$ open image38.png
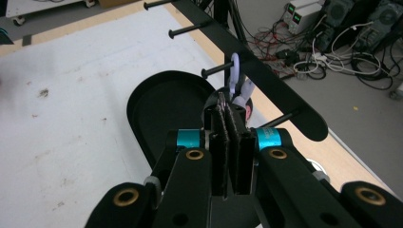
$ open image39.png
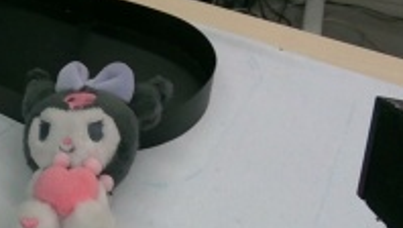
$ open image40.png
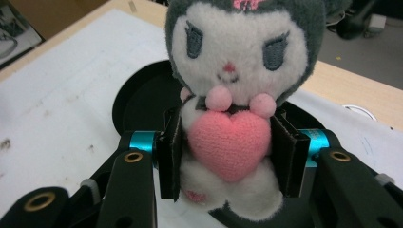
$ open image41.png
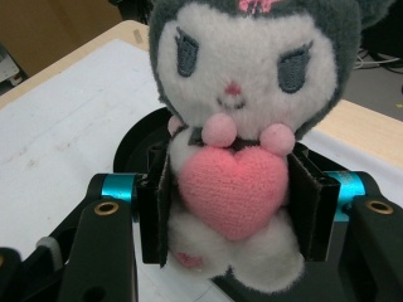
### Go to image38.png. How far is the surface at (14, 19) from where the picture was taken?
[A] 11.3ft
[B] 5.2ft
B

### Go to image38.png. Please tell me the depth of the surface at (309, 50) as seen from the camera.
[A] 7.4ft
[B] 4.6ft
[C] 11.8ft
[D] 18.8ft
B

